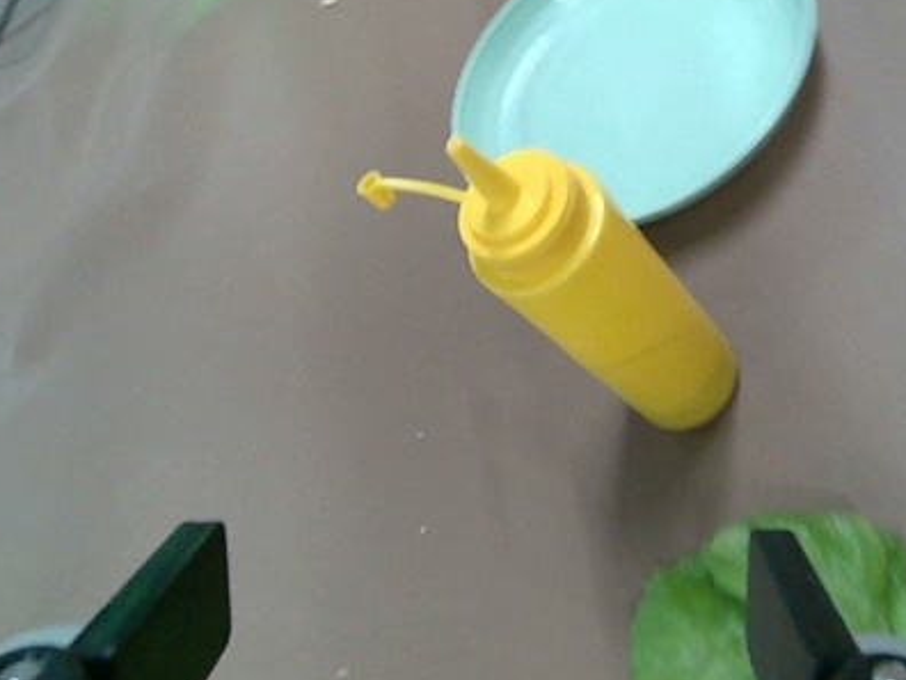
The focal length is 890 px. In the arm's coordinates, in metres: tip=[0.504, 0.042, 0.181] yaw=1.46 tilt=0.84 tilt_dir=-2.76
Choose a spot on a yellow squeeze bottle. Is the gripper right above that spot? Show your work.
Yellow squeeze bottle: pixel (557, 250)
Spot straight below the gripper: (778, 668)
Offset right in the picture ~ -0.010 m
Offset up in the picture ~ 0.093 m
Picture right, in the arm's axes = (cos(yaw), sin(yaw)) = (cos(1.46), sin(1.46)) = (0.111, 0.994)
Picture up, in the arm's axes = (-sin(yaw), cos(yaw)) = (-0.994, 0.111)
Move = offset right * picture right + offset up * picture up = -0.010 * (0.111, 0.994) + 0.093 * (-0.994, 0.111) = (-0.094, 0.000) m
New position = tip + move = (0.504, 0.042) + (-0.094, 0.000) = (0.410, 0.042) m
Distance to move = sqrt((-0.094)**2 + 0.000**2) = 0.094 m
Lined up (within 0.02 m)? 0.094 >= 0.02, so no
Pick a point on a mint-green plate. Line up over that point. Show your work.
Mint-green plate: pixel (648, 60)
Spot straight below the gripper: (778, 668)
Offset right in the picture ~ -0.022 m
Offset up in the picture ~ 0.291 m
Picture right, in the arm's axes = (cos(yaw), sin(yaw)) = (cos(1.46), sin(1.46)) = (0.111, 0.994)
Picture up, in the arm's axes = (-sin(yaw), cos(yaw)) = (-0.994, 0.111)
Move = offset right * picture right + offset up * picture up = -0.022 * (0.111, 0.994) + 0.291 * (-0.994, 0.111) = (-0.292, 0.010) m
New position = tip + move = (0.504, 0.042) + (-0.292, 0.010) = (0.212, 0.052) m
Distance to move = sqrt((-0.292)**2 + 0.010**2) = 0.292 m
Lined up before moving (within 0.02 m)? 0.292 >= 0.02, so no
